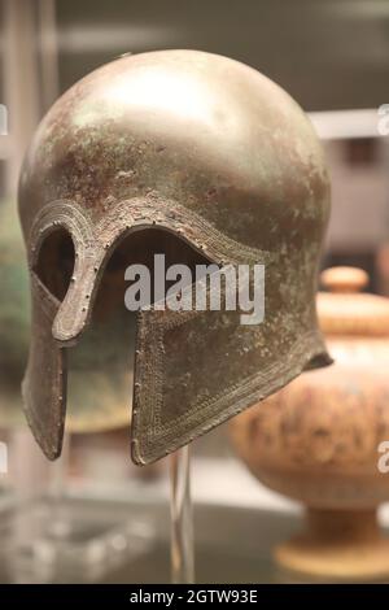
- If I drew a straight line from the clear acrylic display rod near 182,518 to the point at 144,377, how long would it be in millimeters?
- approximately 152 mm
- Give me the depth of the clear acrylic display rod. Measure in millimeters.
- approximately 879 mm
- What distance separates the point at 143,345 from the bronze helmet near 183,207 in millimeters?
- approximately 79 mm
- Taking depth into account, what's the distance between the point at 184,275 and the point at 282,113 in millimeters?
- approximately 110 mm
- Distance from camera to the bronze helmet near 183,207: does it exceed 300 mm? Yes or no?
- yes
